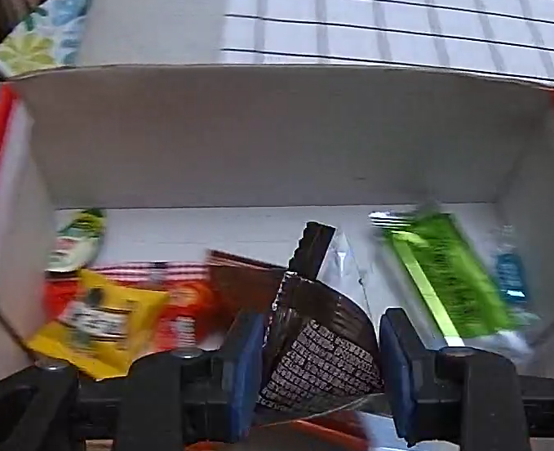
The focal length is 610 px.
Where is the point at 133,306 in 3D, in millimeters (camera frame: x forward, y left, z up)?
(264, 64, -36)

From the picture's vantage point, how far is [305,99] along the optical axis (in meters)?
0.287

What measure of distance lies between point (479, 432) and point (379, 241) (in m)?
0.264

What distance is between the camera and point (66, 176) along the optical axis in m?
0.318

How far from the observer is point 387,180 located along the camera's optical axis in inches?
13.42

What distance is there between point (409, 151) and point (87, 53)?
244 millimetres

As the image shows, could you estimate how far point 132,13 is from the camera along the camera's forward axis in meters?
0.441

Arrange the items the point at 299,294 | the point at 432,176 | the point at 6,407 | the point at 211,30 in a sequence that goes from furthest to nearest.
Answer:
the point at 211,30
the point at 432,176
the point at 299,294
the point at 6,407

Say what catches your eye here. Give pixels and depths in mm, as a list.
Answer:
- green bar (442,279): 315 mm
- open red box (279,136): 306 mm
- dark brown snack packet (316,343): 134 mm

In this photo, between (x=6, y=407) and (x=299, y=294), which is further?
(x=299, y=294)

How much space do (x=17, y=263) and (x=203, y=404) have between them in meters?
0.201

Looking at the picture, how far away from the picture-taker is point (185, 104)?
28.4cm

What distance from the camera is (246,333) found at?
4.85 inches

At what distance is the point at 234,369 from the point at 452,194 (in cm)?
27.5

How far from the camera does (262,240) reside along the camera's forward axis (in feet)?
1.130

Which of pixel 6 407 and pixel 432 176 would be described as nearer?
pixel 6 407

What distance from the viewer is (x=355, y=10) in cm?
45.9

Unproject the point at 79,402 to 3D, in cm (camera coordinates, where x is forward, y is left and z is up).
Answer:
(8.9, 3.1, -2.8)
